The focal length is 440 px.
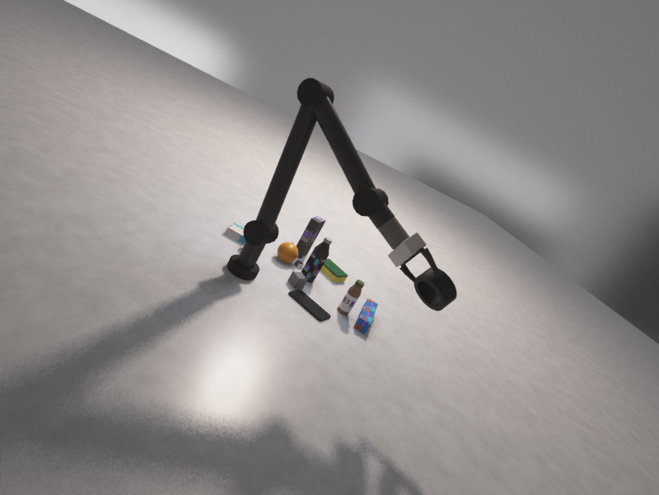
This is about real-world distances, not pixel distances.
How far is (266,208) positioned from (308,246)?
45.8 cm

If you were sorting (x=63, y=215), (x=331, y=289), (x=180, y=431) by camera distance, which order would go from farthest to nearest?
(x=331, y=289), (x=63, y=215), (x=180, y=431)

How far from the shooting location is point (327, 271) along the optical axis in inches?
67.36

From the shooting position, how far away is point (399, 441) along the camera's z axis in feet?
3.475

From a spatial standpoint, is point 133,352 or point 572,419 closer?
point 133,352

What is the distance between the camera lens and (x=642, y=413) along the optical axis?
7.237 feet

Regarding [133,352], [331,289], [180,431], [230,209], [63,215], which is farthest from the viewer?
[230,209]

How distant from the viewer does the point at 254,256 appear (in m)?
1.357

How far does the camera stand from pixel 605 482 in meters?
1.397

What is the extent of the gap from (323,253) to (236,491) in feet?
2.977

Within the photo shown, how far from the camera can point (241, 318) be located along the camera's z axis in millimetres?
1180

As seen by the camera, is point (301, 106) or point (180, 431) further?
point (301, 106)

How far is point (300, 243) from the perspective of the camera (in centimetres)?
171.3

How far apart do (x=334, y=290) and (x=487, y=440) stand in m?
0.691

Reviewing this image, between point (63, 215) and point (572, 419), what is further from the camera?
point (572, 419)

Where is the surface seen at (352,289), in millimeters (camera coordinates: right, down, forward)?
(75, 141, 1472)

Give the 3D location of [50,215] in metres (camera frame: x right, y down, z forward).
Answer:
(-0.723, -0.082, 1.149)

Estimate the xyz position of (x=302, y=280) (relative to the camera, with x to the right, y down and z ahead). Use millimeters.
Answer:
(-90, 112, 1488)

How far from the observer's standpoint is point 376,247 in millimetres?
2421

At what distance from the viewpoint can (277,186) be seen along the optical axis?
4.206 ft

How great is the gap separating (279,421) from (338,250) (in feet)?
3.908

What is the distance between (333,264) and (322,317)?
40.4 centimetres

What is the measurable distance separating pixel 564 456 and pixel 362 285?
839 mm
